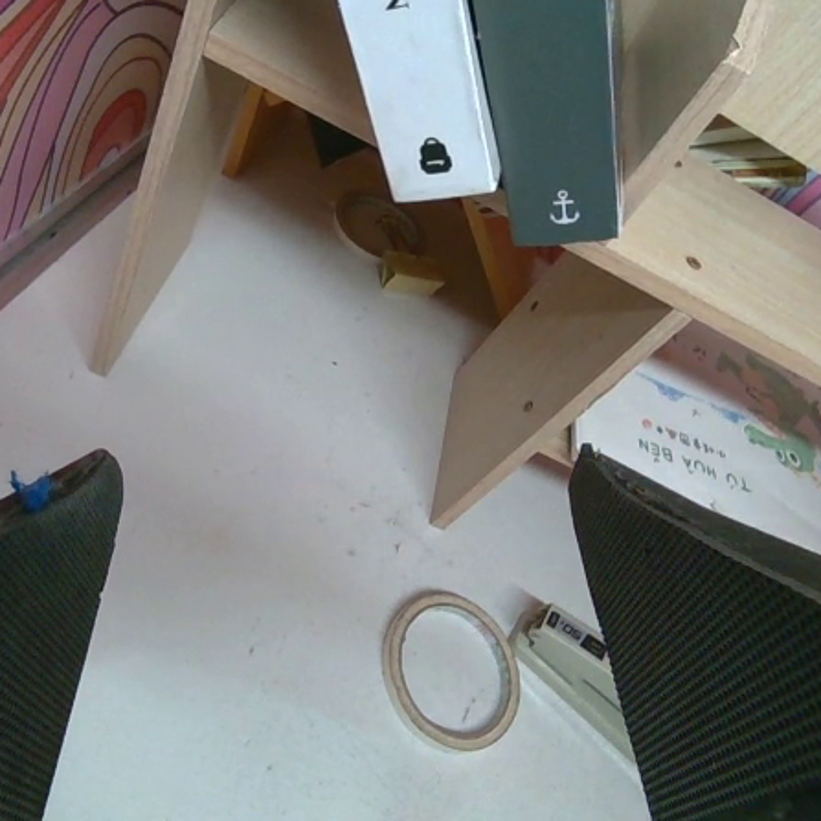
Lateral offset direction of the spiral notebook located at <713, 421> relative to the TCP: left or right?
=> right
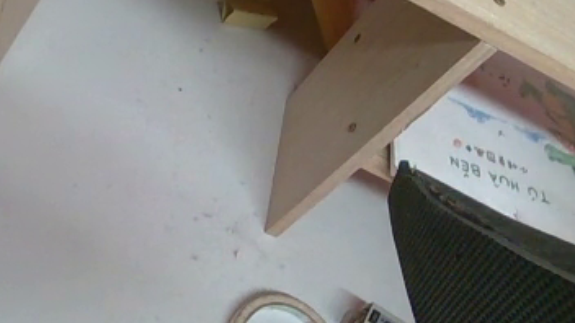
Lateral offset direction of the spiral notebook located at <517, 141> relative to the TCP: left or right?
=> right
